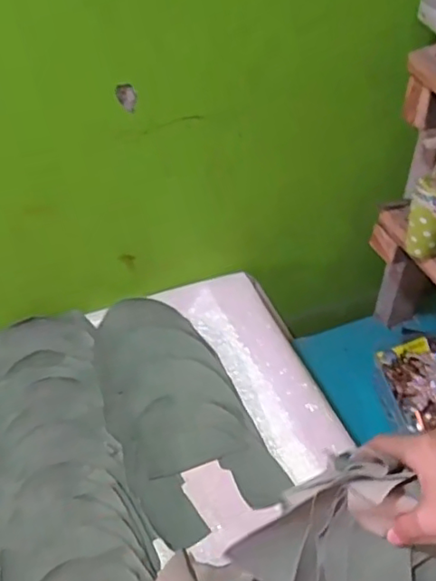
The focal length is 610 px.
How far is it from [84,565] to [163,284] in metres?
0.372

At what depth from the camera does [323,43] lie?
705 millimetres

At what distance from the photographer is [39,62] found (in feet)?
2.003

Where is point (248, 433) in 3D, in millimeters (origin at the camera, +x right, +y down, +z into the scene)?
(34, 160, 667)

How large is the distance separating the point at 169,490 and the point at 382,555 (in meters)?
0.276

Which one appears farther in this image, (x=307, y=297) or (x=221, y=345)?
(x=307, y=297)

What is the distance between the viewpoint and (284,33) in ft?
2.259

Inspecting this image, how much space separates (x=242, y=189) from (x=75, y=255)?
0.221m

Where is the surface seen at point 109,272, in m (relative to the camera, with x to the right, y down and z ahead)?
(-0.131, -0.019, 0.770)

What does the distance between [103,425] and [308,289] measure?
0.407 metres

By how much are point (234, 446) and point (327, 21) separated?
473mm

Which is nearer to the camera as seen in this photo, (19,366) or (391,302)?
(19,366)

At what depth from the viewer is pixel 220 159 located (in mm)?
747

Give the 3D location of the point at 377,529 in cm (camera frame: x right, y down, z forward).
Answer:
(10.9, 16.5, 39.5)

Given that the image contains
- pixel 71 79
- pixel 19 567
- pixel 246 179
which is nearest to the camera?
pixel 19 567

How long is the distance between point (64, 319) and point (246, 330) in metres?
0.226

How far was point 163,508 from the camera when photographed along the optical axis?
23.56 inches

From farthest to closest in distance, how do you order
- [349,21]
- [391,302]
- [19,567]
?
[391,302]
[349,21]
[19,567]

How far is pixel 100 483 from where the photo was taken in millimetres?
619

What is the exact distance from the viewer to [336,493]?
15.40 inches

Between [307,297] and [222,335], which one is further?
[307,297]

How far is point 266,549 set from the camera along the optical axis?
0.416 m

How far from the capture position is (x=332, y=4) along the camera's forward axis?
0.681m
